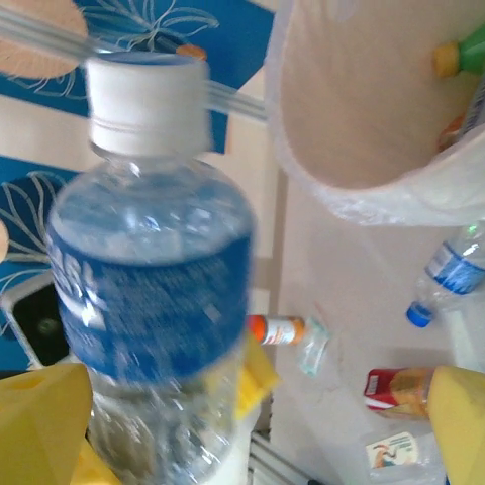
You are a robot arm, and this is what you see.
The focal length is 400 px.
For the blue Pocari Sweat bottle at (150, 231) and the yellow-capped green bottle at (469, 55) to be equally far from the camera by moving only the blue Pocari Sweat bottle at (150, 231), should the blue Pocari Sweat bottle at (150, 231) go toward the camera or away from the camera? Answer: away from the camera
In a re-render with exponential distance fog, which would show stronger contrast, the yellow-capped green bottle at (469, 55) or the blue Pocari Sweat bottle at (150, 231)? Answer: the blue Pocari Sweat bottle
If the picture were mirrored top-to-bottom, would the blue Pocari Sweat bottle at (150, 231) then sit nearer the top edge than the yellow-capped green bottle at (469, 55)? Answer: yes
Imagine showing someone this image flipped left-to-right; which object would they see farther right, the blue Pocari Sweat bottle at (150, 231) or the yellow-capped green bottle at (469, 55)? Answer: the blue Pocari Sweat bottle
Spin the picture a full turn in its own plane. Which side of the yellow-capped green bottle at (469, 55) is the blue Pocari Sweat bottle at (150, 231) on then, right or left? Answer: left
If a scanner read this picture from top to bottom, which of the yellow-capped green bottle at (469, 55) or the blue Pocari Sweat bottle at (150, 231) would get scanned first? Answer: the yellow-capped green bottle
